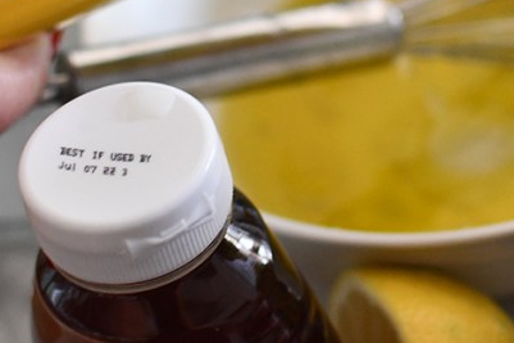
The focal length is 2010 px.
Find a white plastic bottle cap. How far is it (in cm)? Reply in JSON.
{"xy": [126, 183], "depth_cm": 39.7}
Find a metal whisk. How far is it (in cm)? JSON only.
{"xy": [419, 22], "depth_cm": 60.3}
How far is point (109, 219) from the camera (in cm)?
39.0
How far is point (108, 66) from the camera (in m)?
0.516
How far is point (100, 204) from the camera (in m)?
0.394
